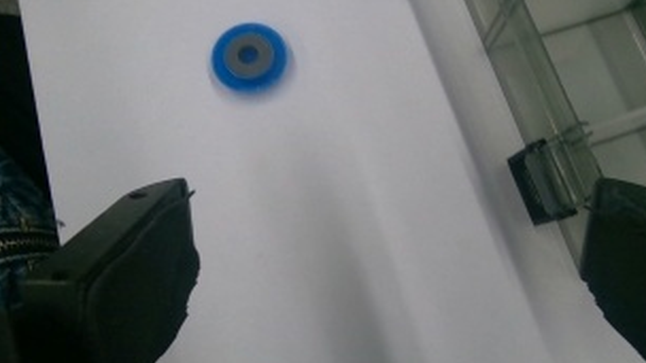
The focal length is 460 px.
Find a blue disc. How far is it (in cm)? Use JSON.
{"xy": [251, 47], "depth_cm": 17.9}
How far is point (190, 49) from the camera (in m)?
0.18
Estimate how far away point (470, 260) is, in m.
0.17
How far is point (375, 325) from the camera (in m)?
0.16
